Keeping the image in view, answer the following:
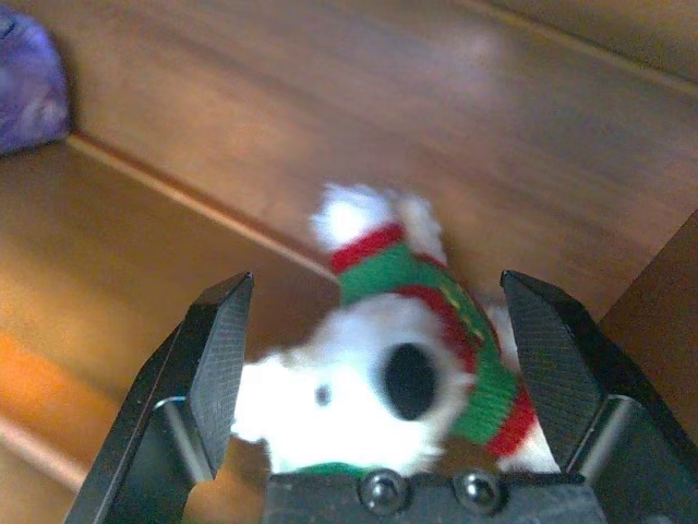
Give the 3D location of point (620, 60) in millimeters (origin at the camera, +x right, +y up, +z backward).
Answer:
(120, 88, -185)

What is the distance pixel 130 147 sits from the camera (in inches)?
11.43

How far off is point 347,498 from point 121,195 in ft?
0.86

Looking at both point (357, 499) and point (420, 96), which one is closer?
point (357, 499)

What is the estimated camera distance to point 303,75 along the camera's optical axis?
0.757 ft

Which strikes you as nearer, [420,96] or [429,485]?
[429,485]

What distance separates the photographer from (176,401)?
0.228 ft

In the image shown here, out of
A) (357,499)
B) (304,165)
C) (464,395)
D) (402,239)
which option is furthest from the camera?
(304,165)

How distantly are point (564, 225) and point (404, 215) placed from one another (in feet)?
0.27

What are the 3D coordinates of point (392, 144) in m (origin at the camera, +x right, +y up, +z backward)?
(0.025, 0.062, -0.229)

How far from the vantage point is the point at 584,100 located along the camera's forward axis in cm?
19.5

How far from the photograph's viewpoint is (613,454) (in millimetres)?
73

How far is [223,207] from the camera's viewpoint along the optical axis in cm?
28.1

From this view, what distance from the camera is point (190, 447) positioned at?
7.5 cm

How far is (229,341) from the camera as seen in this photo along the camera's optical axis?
9.3 centimetres

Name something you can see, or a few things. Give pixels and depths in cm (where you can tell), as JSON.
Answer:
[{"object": "toy", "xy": [405, 359]}, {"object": "purple box", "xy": [27, 81], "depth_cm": 25.7}]

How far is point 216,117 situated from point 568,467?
0.820 feet

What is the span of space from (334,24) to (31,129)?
0.20 m
